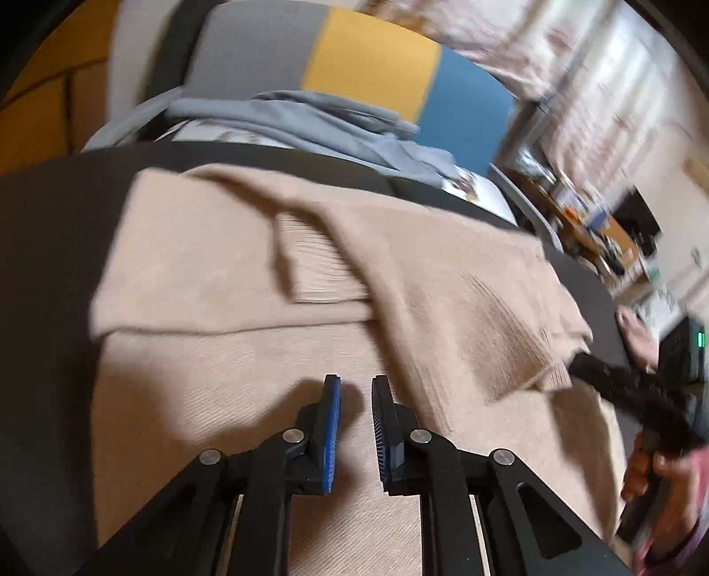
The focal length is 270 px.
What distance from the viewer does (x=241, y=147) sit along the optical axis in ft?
0.976

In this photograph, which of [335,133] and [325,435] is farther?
[335,133]

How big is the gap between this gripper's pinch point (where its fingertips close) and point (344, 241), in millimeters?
84

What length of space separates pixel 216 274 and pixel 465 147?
3.268ft

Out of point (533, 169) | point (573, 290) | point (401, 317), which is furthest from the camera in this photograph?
point (533, 169)

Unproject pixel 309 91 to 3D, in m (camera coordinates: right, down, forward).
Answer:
(-0.125, -0.605, 0.566)

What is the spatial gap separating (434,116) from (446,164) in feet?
0.737

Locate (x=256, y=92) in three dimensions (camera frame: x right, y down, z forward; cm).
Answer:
(-28.5, -63.4, 56.7)

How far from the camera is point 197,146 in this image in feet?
0.899

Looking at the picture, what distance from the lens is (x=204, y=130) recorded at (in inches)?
17.61

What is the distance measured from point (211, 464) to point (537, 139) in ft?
5.083

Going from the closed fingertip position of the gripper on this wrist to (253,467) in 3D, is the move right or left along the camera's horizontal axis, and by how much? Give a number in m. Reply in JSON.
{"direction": "left", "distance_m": 0.027}

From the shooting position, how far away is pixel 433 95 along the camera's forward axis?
65.6cm

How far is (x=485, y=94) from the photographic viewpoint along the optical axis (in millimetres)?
668

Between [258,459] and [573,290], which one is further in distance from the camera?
[573,290]

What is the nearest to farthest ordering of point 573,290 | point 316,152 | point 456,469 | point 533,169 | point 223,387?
1. point 456,469
2. point 223,387
3. point 573,290
4. point 316,152
5. point 533,169

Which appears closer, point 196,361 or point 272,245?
point 196,361

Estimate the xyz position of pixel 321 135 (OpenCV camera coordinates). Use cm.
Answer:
(-7.8, -40.3, 53.4)

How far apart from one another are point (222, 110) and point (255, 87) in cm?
18.5

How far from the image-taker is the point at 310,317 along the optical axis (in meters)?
0.148

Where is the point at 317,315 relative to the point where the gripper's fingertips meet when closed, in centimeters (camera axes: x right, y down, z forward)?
(-2.0, -3.2, 1.9)

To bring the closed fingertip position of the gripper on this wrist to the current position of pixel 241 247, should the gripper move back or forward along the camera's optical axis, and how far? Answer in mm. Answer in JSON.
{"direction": "forward", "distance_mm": 29}

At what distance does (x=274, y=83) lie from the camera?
56.1cm

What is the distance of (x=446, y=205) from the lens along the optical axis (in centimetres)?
38.1

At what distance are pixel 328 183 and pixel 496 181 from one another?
882 mm

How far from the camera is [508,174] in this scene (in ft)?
3.669

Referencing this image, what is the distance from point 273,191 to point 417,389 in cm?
15.5
